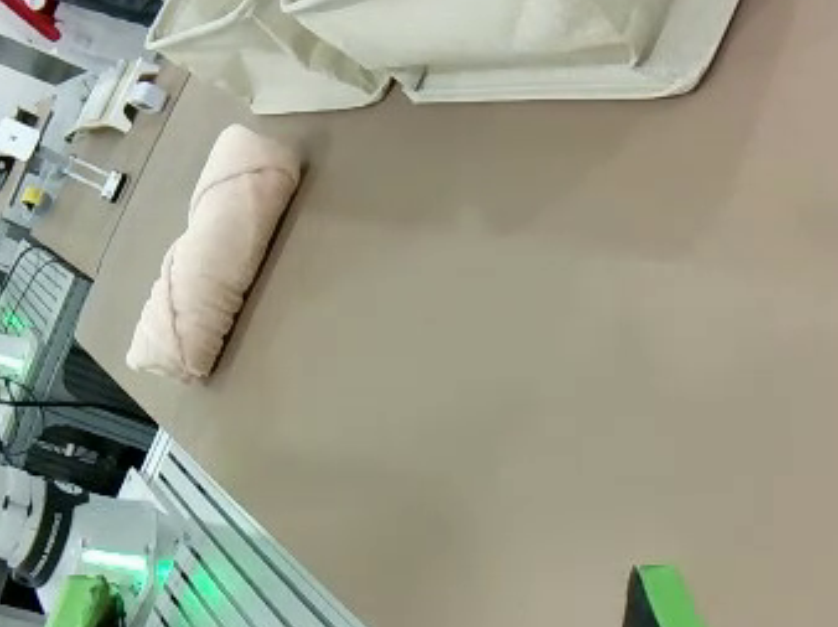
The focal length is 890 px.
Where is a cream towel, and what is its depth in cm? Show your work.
Pixel: (246, 184)
Edges: (162, 375), (266, 140)
Size in the image = sqrt((266 - 162)**2 + (375 - 140)**2) = 257 px
True size ~ 20.9 cm
Depth = focal length * true size / size in the image = 890 * 20.9 / 257 = 72.4 cm
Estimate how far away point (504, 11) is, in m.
0.398
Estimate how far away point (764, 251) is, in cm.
34.5
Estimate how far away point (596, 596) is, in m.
0.355
